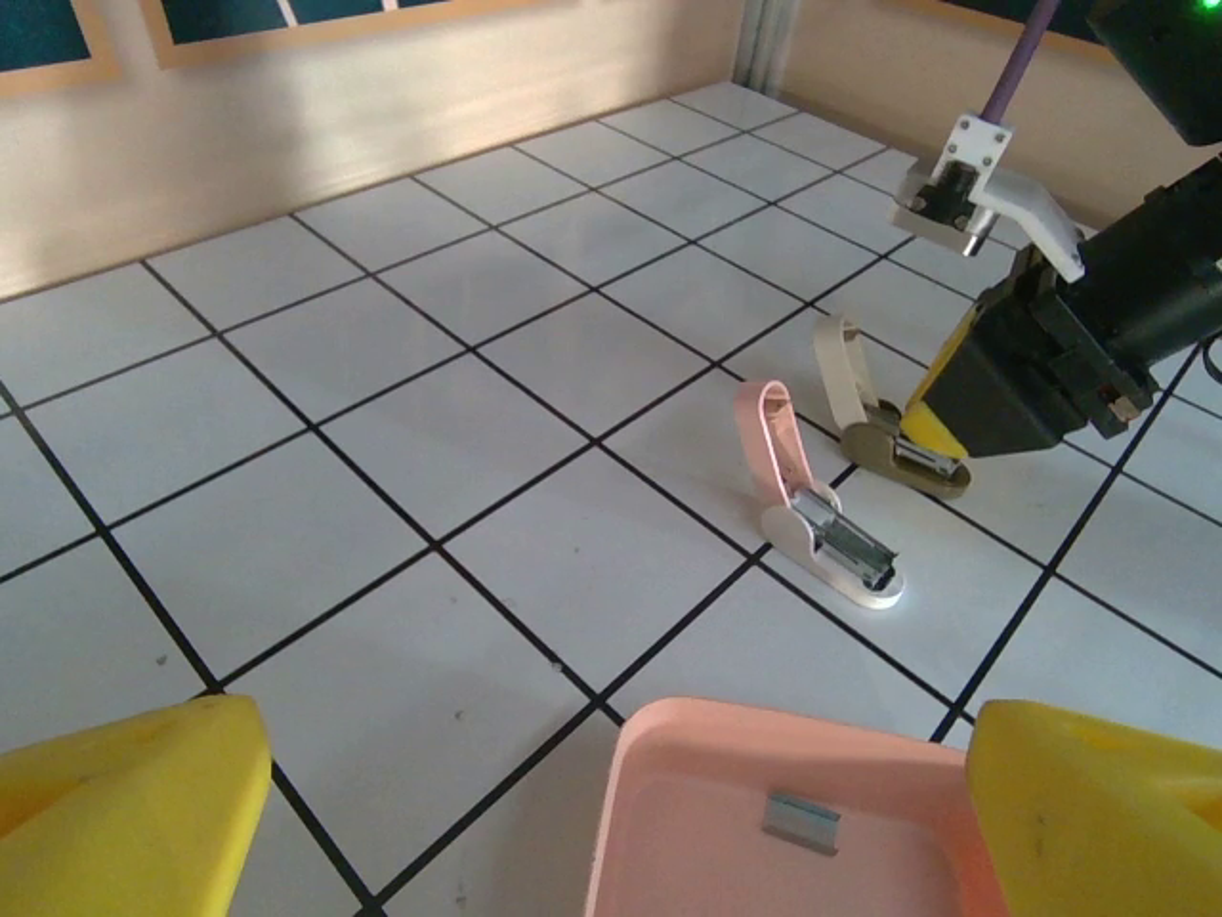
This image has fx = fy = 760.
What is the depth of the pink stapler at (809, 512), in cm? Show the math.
Physical size ≈ 10.7 cm
Opposite edges: (735, 400), (872, 608)
Size in pixels = sqrt((872 - 735)^2 + (608 - 400)^2) = 249 px
Depth = focal length * physical size / size in pixels = 760 * 10.7 / 249 = 32.7 cm
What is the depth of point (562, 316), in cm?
46.1
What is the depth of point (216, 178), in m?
0.476
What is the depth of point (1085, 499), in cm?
38.7
